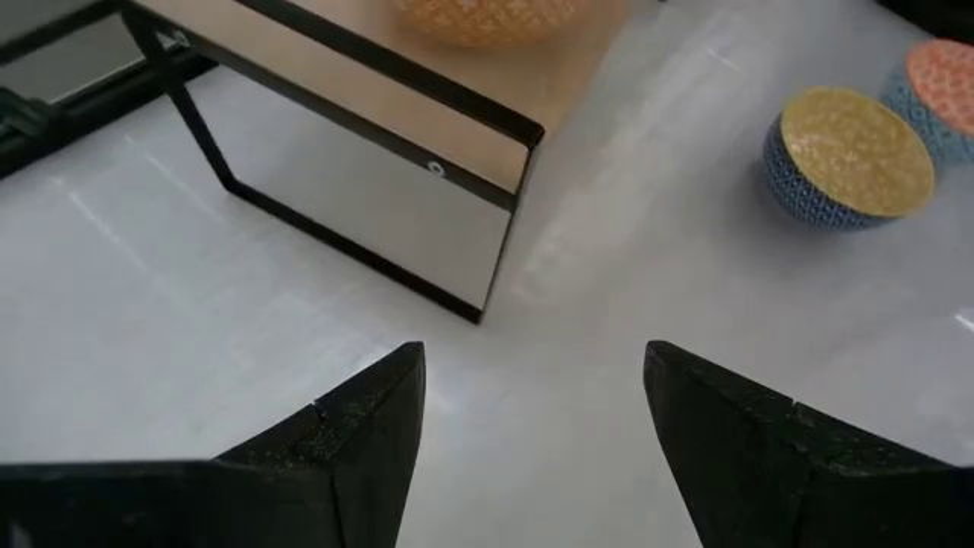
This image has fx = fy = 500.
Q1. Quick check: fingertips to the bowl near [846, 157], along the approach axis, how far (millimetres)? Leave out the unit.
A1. 293

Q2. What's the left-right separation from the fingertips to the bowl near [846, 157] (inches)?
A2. right 10.4

